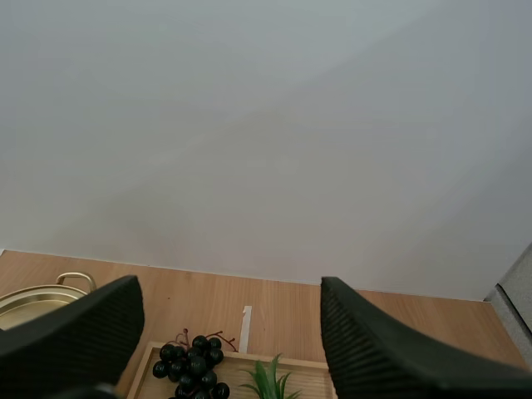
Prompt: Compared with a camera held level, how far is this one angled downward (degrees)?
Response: ~38 degrees

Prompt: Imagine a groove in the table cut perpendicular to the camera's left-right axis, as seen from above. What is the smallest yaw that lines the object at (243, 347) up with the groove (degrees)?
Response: ~0 degrees

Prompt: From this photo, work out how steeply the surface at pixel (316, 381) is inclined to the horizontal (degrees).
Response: ~3 degrees

